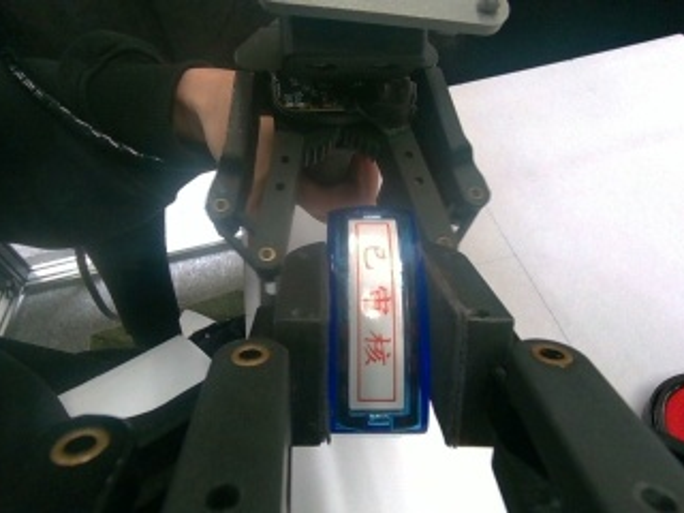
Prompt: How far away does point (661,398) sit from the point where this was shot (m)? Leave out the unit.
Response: 0.243

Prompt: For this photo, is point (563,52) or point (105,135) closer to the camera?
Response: point (105,135)

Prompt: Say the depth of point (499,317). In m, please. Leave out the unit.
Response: 0.075

